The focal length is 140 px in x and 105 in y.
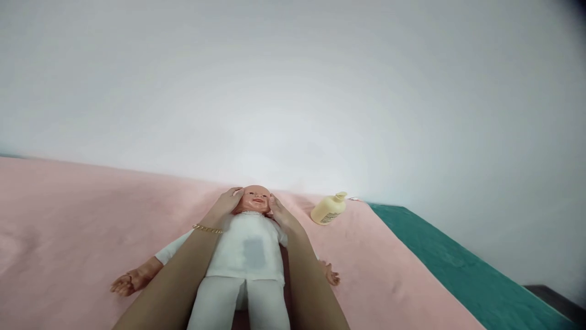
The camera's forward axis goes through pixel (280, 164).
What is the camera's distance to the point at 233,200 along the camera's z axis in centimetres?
34.6

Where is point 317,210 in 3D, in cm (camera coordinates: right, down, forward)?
(12.6, 20.9, 49.0)

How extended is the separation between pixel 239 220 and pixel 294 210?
0.782 ft

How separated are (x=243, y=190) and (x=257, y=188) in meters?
0.046

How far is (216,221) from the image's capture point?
29.3 centimetres

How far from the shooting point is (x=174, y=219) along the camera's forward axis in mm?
369

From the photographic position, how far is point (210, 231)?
0.890 ft

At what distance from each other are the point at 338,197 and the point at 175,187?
526mm

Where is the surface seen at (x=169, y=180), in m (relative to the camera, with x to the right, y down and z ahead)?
(-0.406, 0.077, 0.528)

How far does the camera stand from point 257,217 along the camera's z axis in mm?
365

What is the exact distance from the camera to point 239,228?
31.8 cm

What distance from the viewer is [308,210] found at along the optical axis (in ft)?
1.749

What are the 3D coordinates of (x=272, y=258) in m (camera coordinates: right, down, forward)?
(-0.016, 0.251, 0.292)

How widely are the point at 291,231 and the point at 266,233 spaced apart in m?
0.059

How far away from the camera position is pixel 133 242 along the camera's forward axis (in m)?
0.303

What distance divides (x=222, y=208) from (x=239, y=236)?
0.084m

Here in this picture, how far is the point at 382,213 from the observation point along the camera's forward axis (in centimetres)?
67.5
